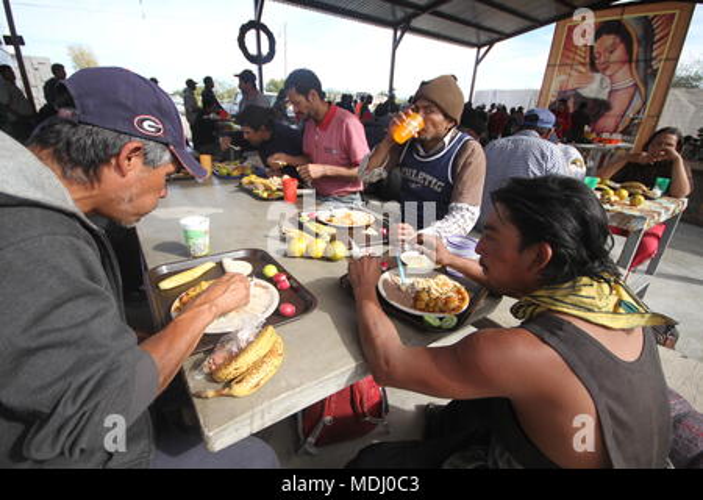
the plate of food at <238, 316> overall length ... 266 mm
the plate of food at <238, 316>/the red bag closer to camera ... The plate of food
